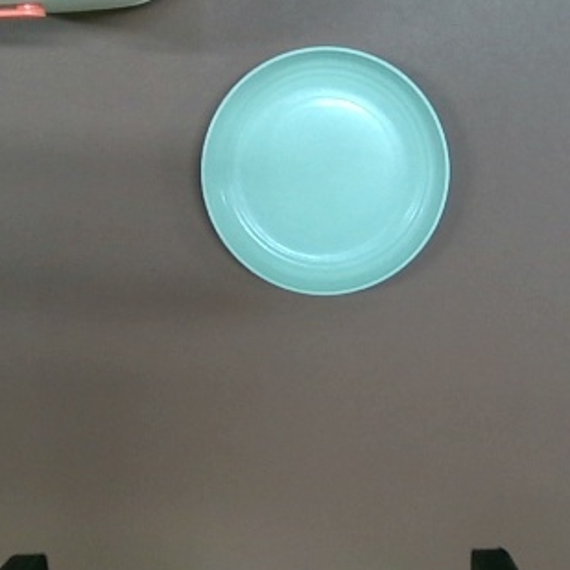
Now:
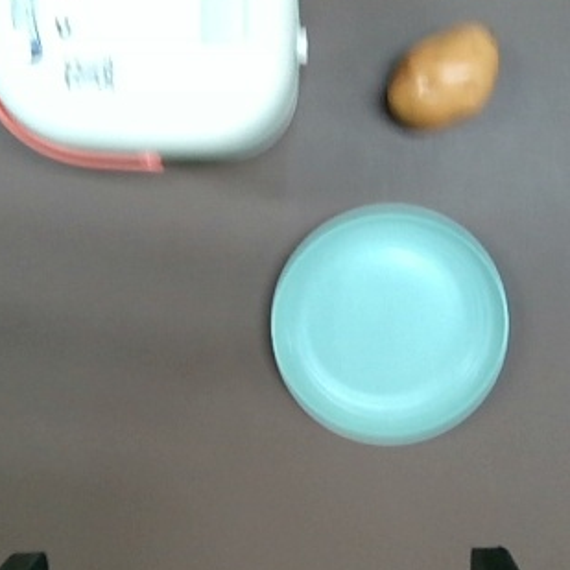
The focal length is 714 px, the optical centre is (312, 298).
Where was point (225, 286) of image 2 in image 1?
[153, 150]
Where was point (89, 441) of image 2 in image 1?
[38, 324]
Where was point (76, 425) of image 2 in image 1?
[22, 309]
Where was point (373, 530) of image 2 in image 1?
[333, 386]
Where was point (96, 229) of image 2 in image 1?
[9, 102]
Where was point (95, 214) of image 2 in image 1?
[5, 86]
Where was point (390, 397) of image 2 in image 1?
[335, 250]
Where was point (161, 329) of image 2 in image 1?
[92, 202]
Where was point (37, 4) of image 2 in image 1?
out of view
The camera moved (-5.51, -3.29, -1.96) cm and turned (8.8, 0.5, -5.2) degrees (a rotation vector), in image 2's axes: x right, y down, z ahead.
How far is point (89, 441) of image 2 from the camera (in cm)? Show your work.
Match in image 1: (38, 324)
Lens distortion: small
Corrected for the turn = (38, 324) rotated by (-8.8, -0.5, 5.2) degrees = (20, 409)
Disparity in x = 20 - 89 = -69 px
Pixels from centre = 20 - 312 = -292 px
Depth = (focal length * move right - pixels from centre * move ahead) / disparity = (714 * (-5.51) - (-292) * (-1.96)) / (-69) = (-3934.14 - 572.32) / (-69) = -4506.46 / (-69) = 65.3 cm
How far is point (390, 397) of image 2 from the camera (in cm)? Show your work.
Match in image 1: (335, 250)
Lens distortion: small
Corrected for the turn = (335, 250) rotated by (-8.8, -0.5, 5.2) degrees = (328, 362)
Disparity in x = 328 - 390 = -62 px
Pixels from centre = 328 - 312 = 16 px
Depth = (focal length * move right - pixels from centre * move ahead) / disparity = (714 * (-5.51) - 16 * (-1.96)) / (-62) = (-3934.14 - (-31.36)) / (-62) = -3902.78 / (-62) = 62.9 cm
